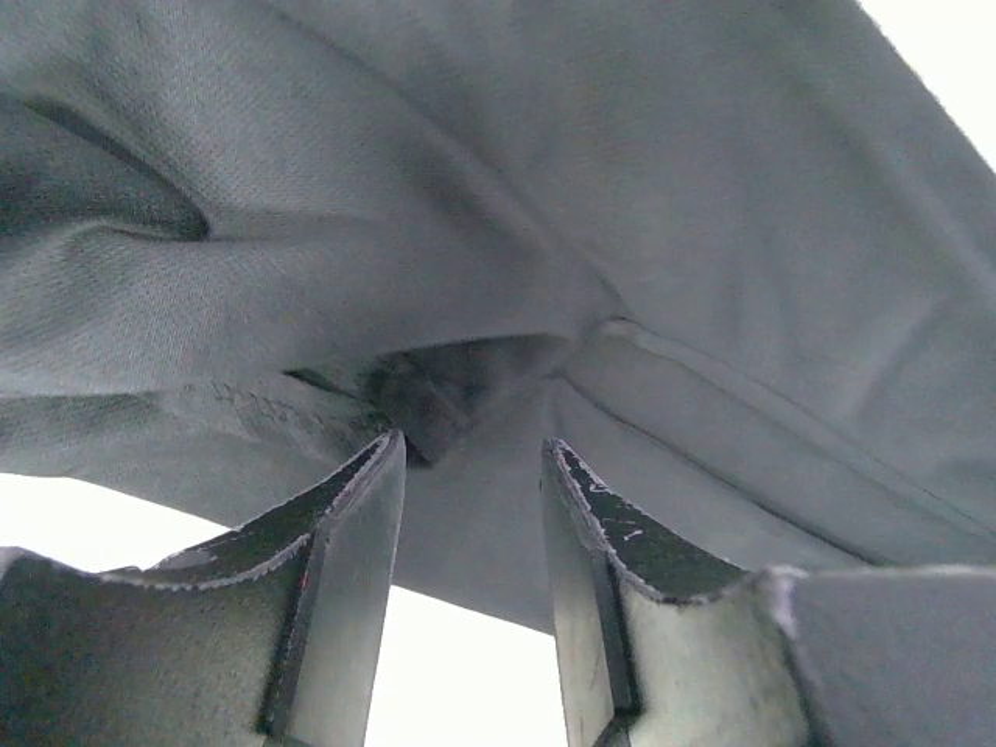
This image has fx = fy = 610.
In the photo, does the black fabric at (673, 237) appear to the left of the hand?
No.
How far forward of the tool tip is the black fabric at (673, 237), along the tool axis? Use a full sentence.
Along the tool axis, the black fabric at (673, 237) sits beyond the tool tip by 0.065m.
